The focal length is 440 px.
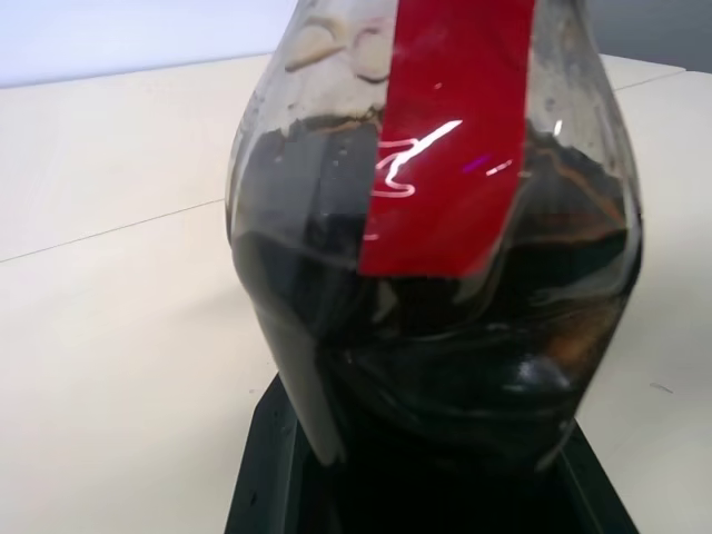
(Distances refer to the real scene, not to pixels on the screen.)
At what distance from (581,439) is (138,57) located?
0.60m

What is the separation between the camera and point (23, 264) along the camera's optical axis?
211mm

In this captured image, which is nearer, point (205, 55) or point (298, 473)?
point (298, 473)

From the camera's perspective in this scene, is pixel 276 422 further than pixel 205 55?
No

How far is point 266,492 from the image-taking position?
0.06 m

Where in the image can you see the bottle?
[434,221]

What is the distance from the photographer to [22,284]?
19.9cm

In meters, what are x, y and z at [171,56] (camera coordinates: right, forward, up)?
(-0.222, 0.533, 0.260)

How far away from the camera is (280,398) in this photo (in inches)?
2.70

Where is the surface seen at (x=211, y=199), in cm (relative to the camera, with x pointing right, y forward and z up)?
(-8.4, 26.0, 4.1)

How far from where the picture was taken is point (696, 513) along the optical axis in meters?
0.11

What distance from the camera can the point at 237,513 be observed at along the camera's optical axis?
0.06m

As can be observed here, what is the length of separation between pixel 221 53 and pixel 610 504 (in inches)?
24.37

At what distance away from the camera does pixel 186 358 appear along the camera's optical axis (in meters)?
0.16

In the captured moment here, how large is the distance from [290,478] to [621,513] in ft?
0.15

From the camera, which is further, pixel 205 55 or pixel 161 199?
pixel 205 55

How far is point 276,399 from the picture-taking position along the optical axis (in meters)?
0.07
